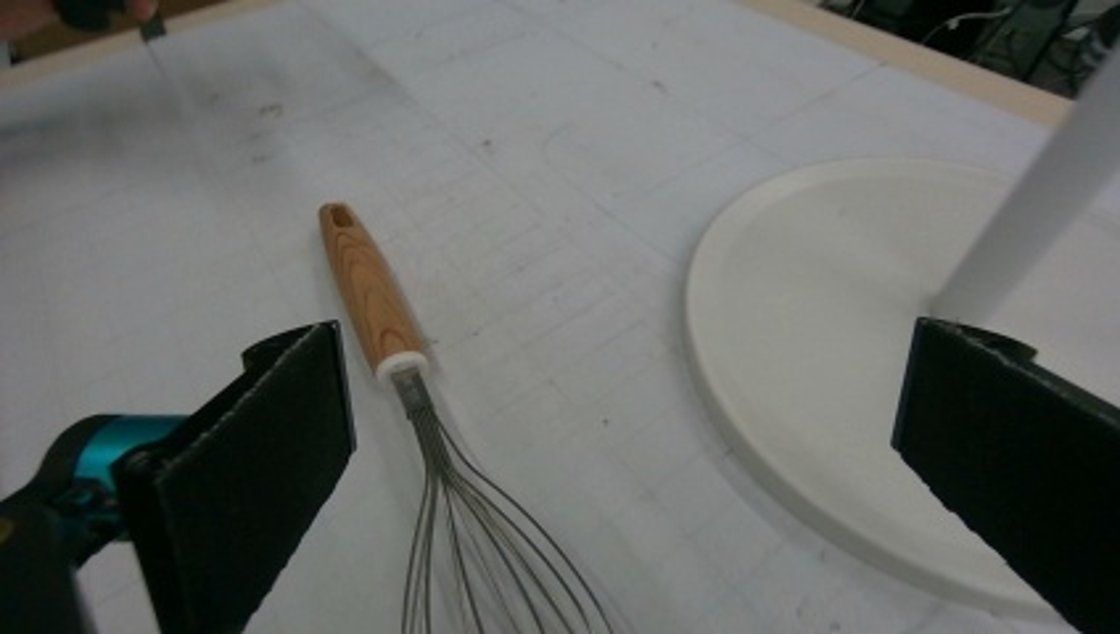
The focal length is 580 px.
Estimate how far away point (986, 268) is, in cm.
19.6
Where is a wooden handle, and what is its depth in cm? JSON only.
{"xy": [386, 331], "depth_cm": 21.9}
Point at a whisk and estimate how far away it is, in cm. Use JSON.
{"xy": [519, 587], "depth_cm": 17.6}
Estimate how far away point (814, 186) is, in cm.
27.2
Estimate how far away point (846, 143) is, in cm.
31.0
